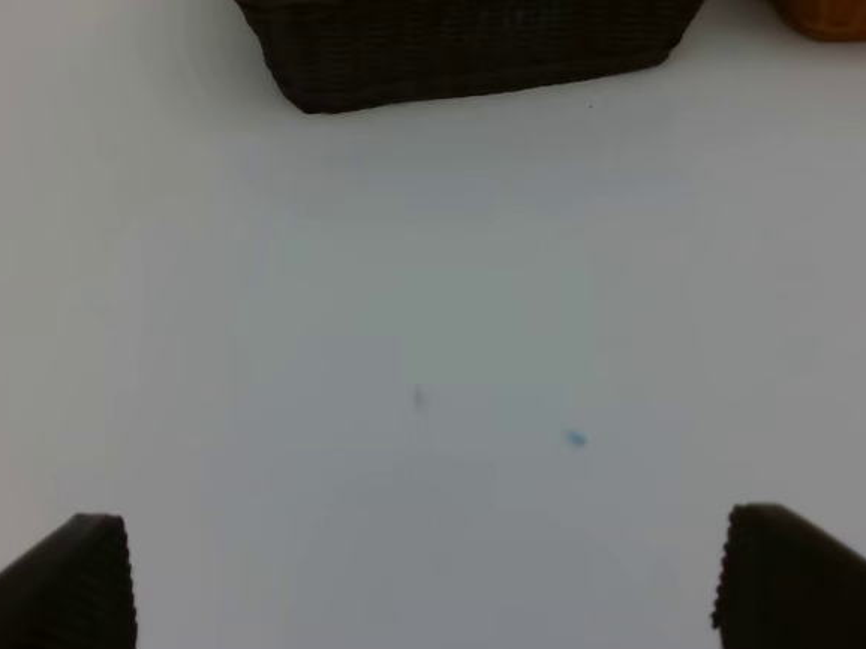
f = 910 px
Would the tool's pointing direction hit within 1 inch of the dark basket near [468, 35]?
No

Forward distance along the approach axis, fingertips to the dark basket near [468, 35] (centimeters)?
43.0 centimeters

